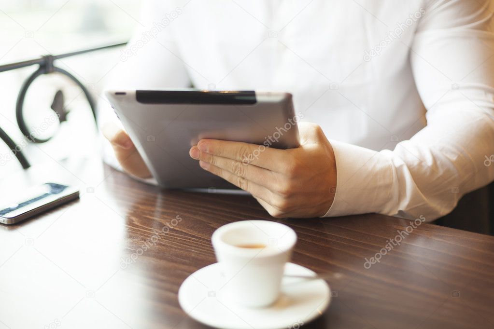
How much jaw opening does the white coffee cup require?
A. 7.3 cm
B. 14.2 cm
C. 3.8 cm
A
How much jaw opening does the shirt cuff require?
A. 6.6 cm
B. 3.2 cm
A
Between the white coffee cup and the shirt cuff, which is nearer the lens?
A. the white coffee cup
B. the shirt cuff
A
